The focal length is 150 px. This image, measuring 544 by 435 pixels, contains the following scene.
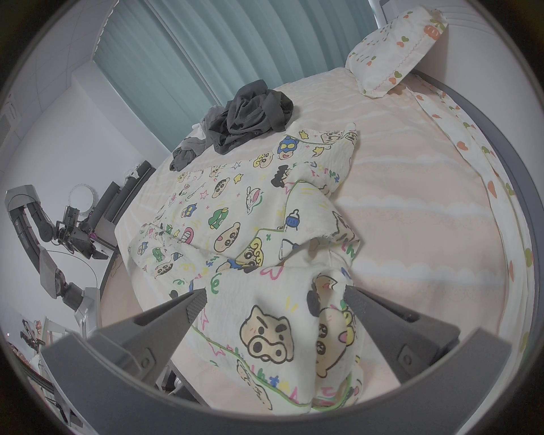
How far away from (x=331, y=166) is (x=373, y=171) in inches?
2.55

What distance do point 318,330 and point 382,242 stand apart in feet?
0.361

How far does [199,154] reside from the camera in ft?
1.888

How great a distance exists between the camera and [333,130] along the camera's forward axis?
261 millimetres

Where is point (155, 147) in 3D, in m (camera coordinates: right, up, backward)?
(-2.074, 1.257, -2.025)

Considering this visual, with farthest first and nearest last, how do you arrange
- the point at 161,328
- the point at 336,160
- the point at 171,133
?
the point at 171,133 > the point at 336,160 > the point at 161,328

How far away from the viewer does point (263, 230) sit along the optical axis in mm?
177

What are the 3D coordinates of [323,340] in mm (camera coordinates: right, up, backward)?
(32, -76, -71)

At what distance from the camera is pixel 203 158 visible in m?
0.515

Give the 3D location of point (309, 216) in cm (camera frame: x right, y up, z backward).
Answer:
(3.3, 0.1, -12.3)

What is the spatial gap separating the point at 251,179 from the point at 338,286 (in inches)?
8.80

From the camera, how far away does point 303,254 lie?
0.129 metres

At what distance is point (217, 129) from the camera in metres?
0.426

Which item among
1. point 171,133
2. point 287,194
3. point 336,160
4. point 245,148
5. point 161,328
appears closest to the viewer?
point 161,328

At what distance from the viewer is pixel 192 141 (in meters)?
0.551

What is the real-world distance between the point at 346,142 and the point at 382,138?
7.9 cm

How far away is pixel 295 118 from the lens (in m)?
0.351

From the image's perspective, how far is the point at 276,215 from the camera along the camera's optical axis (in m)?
0.190

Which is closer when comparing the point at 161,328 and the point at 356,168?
the point at 161,328

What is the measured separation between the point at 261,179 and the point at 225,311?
20.7 centimetres

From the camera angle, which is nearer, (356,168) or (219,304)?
(219,304)

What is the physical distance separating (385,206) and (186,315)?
207 millimetres

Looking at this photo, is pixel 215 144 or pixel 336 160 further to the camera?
pixel 215 144
